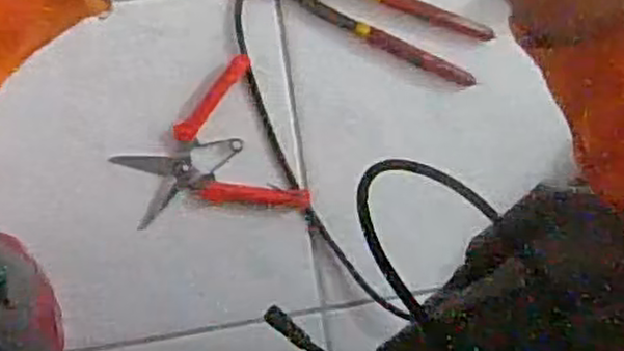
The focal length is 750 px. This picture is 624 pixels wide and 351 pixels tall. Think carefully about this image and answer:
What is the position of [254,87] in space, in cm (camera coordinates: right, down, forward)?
(-5.0, -7.7, 65.5)

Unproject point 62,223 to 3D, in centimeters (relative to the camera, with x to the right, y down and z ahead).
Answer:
(-22.3, 4.3, 67.5)

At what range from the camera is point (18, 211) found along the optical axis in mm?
661

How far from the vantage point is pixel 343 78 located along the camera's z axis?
676 millimetres

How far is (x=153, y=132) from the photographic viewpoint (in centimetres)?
69.0

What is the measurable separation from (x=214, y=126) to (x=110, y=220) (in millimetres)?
134

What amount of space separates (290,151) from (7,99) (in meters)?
0.247

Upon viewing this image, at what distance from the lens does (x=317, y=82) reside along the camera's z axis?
2.222ft

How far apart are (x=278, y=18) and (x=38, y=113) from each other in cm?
22.7

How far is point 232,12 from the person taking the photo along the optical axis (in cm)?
66.8

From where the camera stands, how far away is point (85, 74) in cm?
66.9

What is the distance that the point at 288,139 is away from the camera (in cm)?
66.3

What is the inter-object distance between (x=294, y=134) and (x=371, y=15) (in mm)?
127

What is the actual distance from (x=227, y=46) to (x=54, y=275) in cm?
25.8

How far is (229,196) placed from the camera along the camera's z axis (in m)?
0.661

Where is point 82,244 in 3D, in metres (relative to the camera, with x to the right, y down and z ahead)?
(-0.207, 0.062, 0.683)

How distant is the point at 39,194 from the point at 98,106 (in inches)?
3.66

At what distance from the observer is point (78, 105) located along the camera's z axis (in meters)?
0.671
